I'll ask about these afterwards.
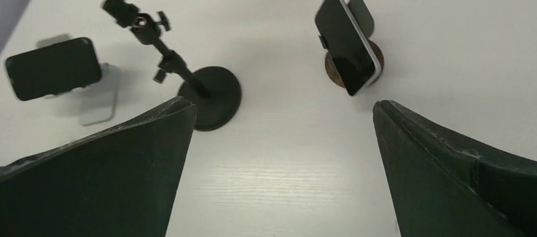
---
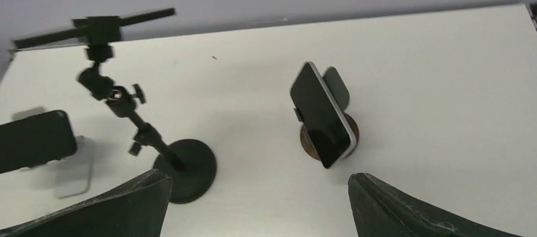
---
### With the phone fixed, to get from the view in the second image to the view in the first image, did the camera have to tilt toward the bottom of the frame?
yes

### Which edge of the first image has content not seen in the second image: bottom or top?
bottom

